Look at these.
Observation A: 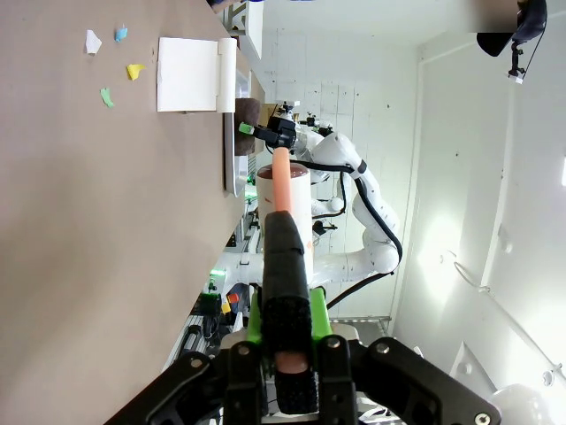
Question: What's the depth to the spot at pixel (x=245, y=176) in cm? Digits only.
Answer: 118

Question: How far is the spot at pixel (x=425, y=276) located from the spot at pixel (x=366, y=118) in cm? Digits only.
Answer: 217

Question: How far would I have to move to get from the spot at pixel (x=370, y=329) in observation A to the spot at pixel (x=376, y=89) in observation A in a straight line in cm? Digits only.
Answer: 341

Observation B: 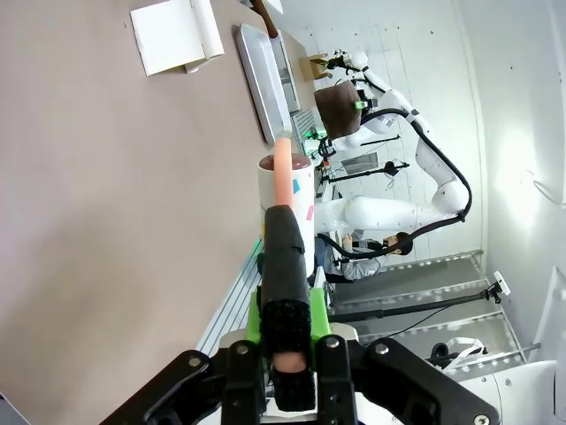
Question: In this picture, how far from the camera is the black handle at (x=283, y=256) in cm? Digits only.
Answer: 14

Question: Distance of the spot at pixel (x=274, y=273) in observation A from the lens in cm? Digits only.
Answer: 13

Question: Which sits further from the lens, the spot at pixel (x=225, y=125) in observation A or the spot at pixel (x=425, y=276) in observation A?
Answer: spot at pixel (x=425, y=276) in observation A

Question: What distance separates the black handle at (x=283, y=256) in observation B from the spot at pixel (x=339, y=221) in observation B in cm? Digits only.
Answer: 98

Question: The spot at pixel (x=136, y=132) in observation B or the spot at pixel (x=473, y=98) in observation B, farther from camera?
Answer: spot at pixel (x=473, y=98) in observation B

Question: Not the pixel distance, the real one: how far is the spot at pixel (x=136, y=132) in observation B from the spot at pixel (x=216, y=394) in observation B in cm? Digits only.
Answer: 33

